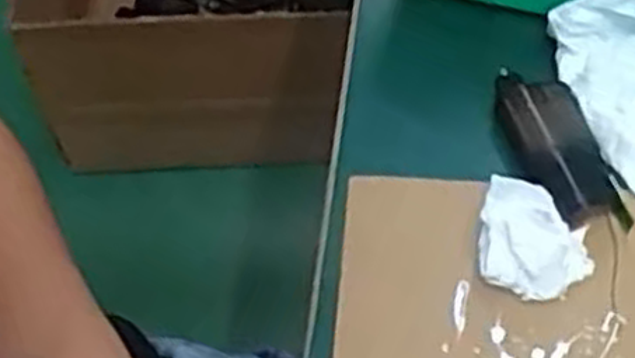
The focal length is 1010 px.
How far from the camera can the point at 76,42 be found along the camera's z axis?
1321mm

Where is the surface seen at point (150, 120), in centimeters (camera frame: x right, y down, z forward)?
(-21.6, -7.7, 133.6)

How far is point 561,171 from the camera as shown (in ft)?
1.590

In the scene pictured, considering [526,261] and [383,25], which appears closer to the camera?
[526,261]

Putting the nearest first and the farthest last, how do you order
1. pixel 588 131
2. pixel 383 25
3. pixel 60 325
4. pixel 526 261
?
pixel 60 325 < pixel 526 261 < pixel 588 131 < pixel 383 25

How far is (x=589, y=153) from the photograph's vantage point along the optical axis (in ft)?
1.640

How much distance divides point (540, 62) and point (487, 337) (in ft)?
0.547

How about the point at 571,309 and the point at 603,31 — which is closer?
the point at 571,309

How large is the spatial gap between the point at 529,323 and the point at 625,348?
46 millimetres

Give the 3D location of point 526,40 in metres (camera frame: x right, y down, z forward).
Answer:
(0.116, -0.077, 0.555)

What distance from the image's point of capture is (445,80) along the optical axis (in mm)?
550

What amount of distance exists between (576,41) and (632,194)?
0.090m

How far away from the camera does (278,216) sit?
133.4 cm

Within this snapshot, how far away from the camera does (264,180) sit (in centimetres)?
133.7

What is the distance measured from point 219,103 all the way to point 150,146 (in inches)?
4.77

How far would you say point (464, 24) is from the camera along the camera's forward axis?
0.572m

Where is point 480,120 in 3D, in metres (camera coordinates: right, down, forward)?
(0.086, -0.031, 0.530)

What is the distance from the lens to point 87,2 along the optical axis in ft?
4.912

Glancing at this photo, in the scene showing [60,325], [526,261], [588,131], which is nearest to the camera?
[60,325]

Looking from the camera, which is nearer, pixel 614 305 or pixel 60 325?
pixel 60 325

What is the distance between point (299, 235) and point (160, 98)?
0.251m

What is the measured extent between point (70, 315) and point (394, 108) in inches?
10.79

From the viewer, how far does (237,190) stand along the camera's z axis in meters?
1.347
